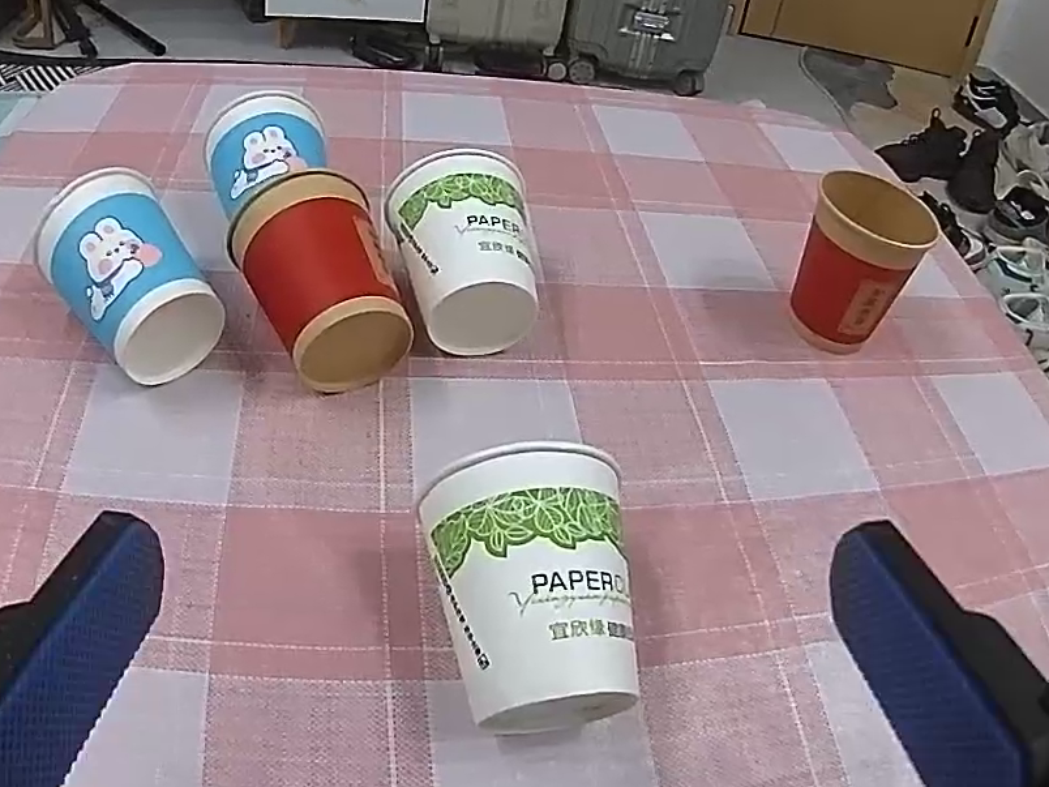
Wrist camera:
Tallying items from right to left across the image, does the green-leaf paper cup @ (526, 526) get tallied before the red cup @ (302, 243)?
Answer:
yes
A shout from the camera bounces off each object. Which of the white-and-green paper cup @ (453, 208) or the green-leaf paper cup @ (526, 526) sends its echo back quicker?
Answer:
the green-leaf paper cup
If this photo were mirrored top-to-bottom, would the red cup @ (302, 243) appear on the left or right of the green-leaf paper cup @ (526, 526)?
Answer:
left
